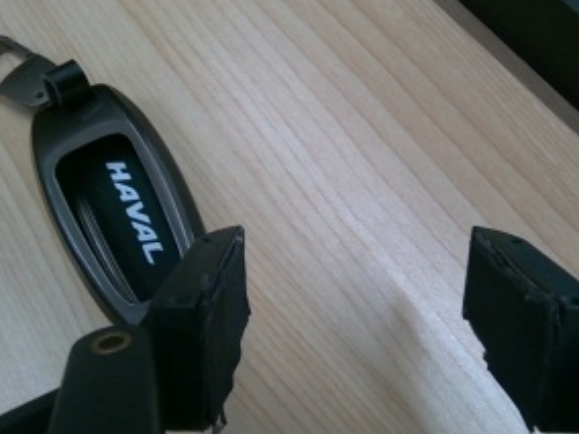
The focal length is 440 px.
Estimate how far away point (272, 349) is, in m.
0.139
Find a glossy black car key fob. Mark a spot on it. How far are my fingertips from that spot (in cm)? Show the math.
Where the fingertips would meet: pixel (354, 259), depth ≈ 11.2 cm
Glossy black car key fob: pixel (121, 202), depth ≈ 13.8 cm
Forward = object depth - fingertip depth = 13.8 - 11.2 = 2.6 cm
Right of the fingertips ≈ -7.1 cm
Down from the fingertips ≈ -1.6 cm
Total distance = √(forward² + right² + down²) = √(2.6² + (-7.1)² + (-1.6)²) = 7.7 cm
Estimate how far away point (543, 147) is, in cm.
15.9
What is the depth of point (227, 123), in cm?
16.3
